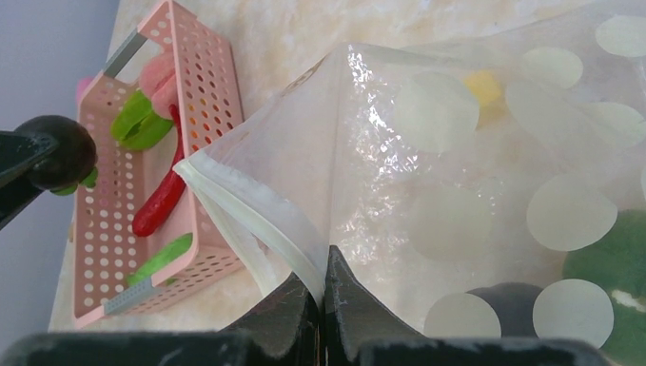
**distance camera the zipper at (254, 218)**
12.3 centimeters

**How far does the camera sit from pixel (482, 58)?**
28.1 centimeters

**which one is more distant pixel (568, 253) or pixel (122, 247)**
pixel (122, 247)

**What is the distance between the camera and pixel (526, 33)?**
27.1 centimeters

